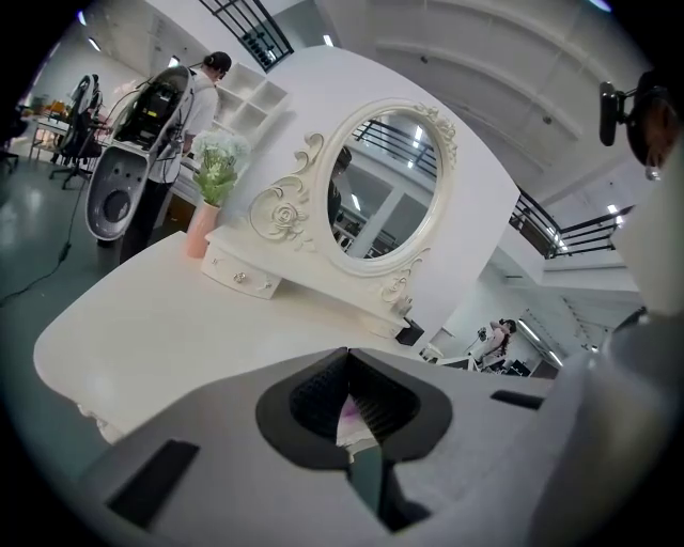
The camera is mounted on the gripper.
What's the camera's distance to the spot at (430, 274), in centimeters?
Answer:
Roughly 71.6cm
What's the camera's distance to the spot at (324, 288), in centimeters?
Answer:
Roughly 42.3cm
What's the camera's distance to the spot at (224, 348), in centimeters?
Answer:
Roughly 19.6cm
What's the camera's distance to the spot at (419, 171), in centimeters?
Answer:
Roughly 296.1cm
